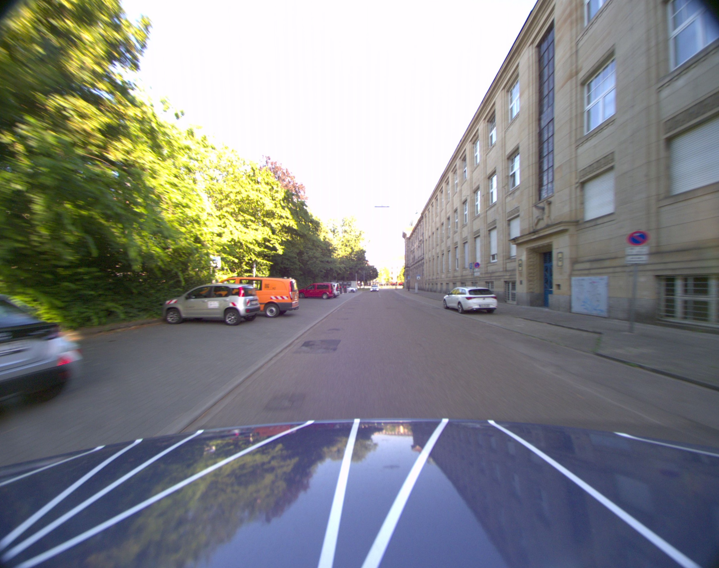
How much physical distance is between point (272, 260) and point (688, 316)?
22.8m

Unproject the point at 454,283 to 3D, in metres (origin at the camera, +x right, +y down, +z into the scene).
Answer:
(11.20, 0.00, 31.06)

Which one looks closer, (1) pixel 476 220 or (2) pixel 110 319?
(2) pixel 110 319

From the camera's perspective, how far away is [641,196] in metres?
8.62

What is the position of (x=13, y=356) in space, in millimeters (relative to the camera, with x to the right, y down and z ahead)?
(-3792, 789, 2803)

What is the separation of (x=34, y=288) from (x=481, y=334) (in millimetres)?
12631

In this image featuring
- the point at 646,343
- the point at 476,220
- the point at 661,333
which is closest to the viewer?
the point at 646,343

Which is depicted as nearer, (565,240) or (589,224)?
(589,224)

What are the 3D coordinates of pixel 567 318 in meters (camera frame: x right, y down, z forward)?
(8.61, 1.45, 10.84)

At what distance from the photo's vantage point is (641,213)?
861 cm

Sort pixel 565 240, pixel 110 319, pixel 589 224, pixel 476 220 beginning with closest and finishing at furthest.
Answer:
pixel 110 319 → pixel 589 224 → pixel 565 240 → pixel 476 220

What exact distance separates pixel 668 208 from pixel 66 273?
58.5 feet

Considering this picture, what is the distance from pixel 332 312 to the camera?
52.8 ft

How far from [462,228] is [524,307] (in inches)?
579

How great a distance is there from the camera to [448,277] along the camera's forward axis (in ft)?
110

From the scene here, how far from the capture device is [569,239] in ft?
38.3

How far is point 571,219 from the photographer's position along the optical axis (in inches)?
464

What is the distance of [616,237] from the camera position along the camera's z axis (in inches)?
379

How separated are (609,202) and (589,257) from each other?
2199mm

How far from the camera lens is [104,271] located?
8.94 m

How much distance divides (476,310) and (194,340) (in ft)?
39.7

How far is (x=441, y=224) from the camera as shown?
124 feet

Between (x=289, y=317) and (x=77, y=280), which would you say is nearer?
(x=77, y=280)
